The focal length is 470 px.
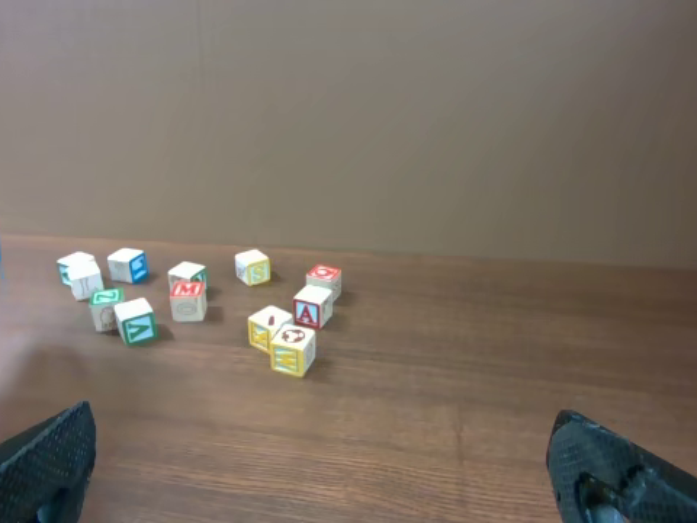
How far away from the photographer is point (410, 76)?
54.7cm

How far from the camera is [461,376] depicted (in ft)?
1.335

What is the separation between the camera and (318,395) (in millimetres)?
378

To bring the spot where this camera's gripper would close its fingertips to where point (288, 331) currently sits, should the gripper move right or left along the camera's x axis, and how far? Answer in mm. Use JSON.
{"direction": "left", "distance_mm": 47}

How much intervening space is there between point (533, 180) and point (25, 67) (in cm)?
65.1

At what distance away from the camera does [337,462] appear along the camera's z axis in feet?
1.046

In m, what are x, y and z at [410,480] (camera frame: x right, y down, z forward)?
(0.040, 0.143, 0.310)

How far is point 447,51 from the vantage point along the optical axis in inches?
21.00

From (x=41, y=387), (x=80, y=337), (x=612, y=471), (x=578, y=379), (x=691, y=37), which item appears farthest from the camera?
(x=691, y=37)

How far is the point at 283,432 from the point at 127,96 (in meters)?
0.468

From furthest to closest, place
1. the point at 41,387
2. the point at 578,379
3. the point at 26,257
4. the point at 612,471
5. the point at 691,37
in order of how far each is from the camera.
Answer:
the point at 26,257 > the point at 691,37 > the point at 578,379 > the point at 41,387 > the point at 612,471

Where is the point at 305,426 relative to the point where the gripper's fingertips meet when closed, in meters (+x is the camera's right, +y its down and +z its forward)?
(-0.027, 0.088, 0.253)

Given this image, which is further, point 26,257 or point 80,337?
point 26,257

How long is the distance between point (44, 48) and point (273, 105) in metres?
0.294

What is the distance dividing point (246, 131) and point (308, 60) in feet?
0.379

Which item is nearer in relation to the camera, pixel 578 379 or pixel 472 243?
pixel 578 379

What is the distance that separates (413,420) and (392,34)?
412 mm

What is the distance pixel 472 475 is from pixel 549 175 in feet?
1.314

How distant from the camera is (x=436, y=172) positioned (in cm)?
59.2

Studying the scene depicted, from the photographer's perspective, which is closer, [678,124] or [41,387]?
[41,387]

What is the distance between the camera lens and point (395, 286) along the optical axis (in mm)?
553

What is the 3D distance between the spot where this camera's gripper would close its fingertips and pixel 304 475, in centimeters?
23.9

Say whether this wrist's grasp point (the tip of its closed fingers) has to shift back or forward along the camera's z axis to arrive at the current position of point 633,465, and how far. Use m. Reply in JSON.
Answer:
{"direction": "back", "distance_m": 0.021}

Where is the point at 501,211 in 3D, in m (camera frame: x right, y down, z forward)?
(0.193, -0.064, 0.608)

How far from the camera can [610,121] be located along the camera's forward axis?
55.4 centimetres

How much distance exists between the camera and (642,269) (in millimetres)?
615

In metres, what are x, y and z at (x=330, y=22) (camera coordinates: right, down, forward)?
(-0.021, -0.269, 0.528)
